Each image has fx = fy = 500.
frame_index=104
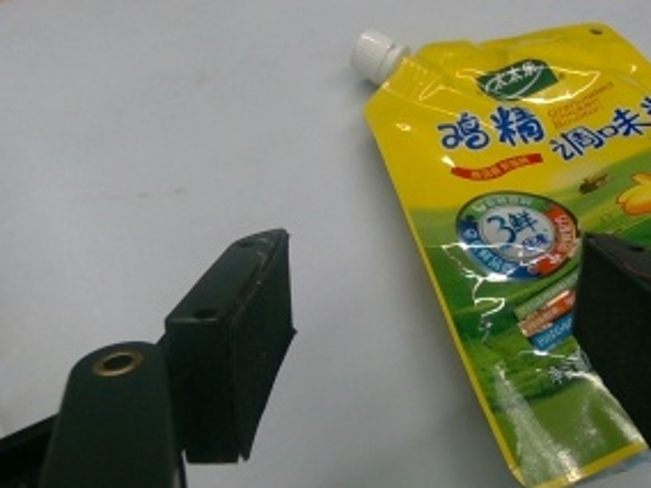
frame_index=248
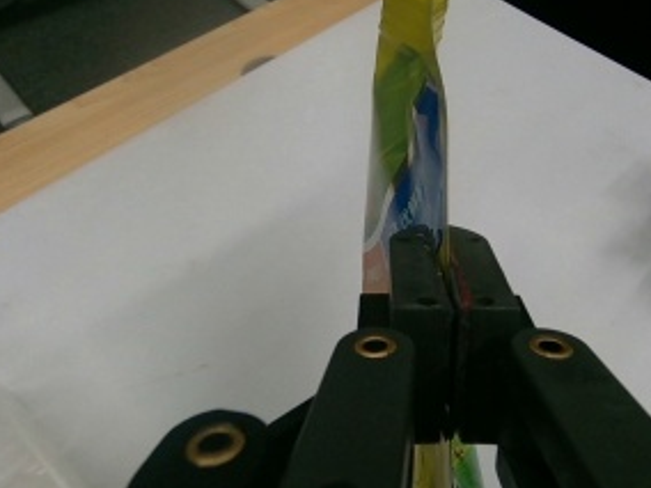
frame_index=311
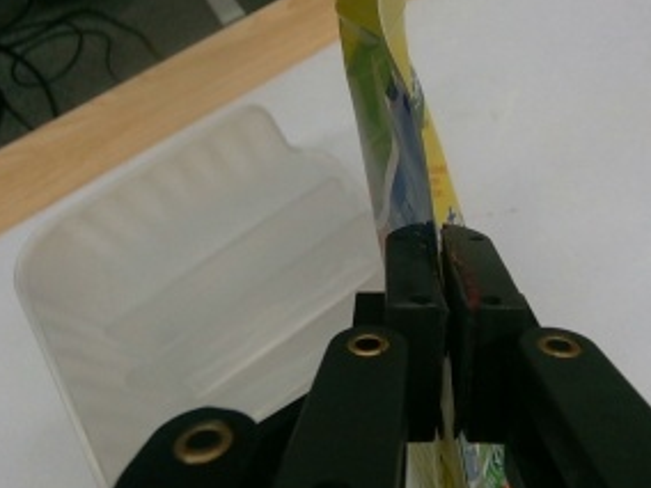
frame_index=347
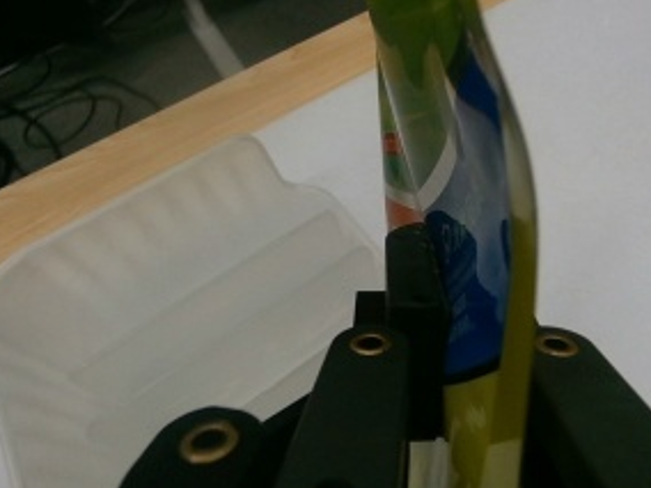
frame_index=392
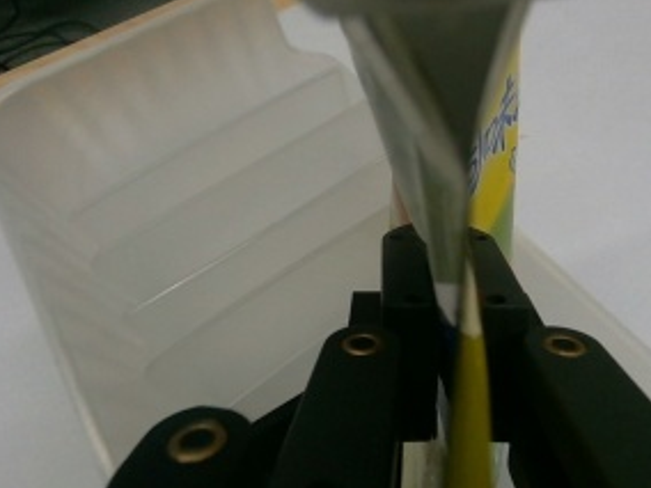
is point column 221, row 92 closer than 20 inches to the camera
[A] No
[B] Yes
[B]
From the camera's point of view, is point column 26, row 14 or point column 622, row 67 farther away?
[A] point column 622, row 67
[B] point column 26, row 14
[B]
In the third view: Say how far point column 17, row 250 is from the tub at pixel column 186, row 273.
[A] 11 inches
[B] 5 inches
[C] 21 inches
[B]
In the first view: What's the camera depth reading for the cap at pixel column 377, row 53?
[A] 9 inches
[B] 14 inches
[A]
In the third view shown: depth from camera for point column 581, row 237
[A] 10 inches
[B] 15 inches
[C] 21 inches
[A]
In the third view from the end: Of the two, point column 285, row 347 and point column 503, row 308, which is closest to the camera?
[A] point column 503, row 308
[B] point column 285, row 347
[A]
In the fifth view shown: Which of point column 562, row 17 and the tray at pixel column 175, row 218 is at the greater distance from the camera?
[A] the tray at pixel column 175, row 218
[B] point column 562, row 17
[B]
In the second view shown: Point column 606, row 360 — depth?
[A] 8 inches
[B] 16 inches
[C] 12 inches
[C]
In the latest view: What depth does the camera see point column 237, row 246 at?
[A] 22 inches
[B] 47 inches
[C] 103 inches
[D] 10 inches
[D]
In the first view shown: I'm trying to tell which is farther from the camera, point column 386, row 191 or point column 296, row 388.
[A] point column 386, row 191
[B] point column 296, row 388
[A]
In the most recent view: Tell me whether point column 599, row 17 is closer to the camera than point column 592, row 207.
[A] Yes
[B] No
[B]
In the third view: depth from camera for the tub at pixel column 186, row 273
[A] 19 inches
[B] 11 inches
[B]
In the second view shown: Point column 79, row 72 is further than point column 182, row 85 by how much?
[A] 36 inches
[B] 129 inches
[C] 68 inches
[A]
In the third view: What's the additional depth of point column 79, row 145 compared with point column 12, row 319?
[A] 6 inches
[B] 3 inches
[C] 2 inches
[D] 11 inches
[B]
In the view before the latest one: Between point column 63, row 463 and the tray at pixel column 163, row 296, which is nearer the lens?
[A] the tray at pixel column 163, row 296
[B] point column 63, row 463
[B]
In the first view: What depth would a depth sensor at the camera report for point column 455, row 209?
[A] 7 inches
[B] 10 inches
[A]
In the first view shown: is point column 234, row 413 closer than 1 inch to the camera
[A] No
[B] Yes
[A]
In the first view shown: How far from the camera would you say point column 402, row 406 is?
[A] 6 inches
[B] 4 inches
[A]
